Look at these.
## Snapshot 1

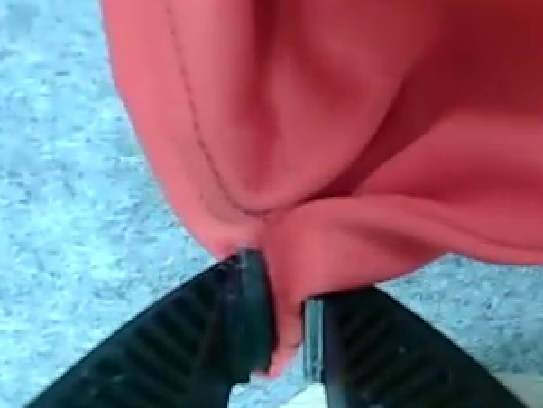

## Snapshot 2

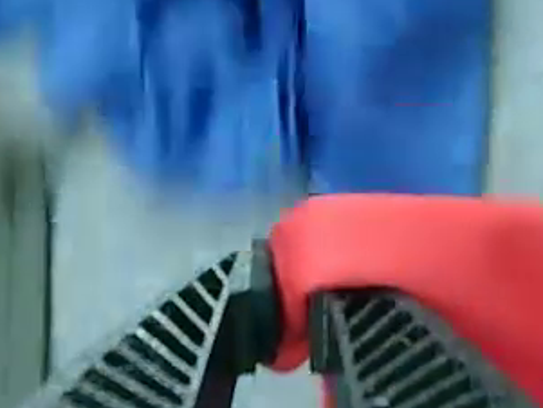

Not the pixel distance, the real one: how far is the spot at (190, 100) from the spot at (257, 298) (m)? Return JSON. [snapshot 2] {"value_m": 0.174}
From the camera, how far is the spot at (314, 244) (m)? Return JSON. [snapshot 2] {"value_m": 0.129}
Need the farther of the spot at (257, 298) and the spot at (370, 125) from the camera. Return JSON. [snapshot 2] {"value": "spot at (370, 125)"}
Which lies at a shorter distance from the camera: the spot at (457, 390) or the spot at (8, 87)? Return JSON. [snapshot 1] {"value": "spot at (457, 390)"}
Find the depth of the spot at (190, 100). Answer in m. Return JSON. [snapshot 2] {"value_m": 0.287}
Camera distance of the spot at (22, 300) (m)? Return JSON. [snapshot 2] {"value_m": 0.277}
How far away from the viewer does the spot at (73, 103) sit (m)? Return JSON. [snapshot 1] {"value_m": 0.131}
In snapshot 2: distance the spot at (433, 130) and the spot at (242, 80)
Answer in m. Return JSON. {"value_m": 0.069}
